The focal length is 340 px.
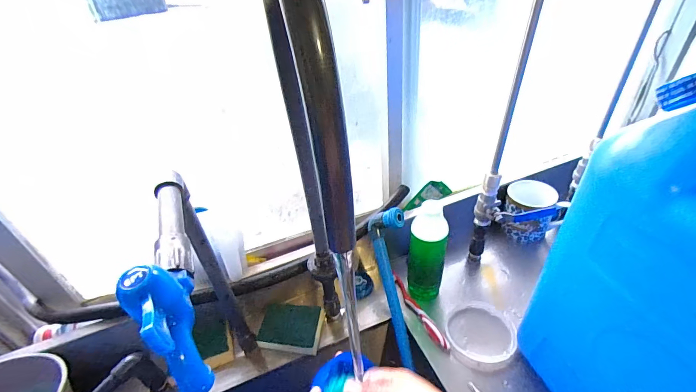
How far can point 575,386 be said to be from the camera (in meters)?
0.398

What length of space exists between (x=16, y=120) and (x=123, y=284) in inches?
24.08

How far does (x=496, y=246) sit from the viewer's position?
2.348 ft

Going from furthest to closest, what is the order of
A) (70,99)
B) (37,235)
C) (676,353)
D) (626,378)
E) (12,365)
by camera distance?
1. (70,99)
2. (37,235)
3. (12,365)
4. (626,378)
5. (676,353)

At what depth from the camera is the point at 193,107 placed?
95.1 cm

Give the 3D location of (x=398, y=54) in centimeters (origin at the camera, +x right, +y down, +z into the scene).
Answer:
(8.3, -23.2, 55.3)

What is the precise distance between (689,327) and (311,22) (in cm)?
36.4

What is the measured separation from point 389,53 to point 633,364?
0.499 meters

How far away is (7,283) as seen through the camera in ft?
1.884

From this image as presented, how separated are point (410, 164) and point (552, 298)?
38.7 cm

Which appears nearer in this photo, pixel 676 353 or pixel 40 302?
pixel 676 353

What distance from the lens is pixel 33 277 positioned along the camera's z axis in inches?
23.21

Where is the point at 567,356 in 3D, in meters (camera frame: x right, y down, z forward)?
(0.262, 0.192, 0.400)

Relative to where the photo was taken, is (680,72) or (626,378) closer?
(626,378)

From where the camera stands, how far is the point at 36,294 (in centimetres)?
59.6

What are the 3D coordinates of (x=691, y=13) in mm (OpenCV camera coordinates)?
(743, -396, 727)

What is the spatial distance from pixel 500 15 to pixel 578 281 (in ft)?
1.498

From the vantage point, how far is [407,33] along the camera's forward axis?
576mm

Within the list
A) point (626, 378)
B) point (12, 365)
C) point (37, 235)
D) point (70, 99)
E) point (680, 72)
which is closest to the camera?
point (626, 378)

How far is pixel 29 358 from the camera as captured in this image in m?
0.504

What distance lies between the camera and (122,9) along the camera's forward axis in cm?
43.9

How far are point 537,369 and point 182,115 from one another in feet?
3.179

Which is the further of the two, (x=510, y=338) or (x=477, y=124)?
(x=477, y=124)
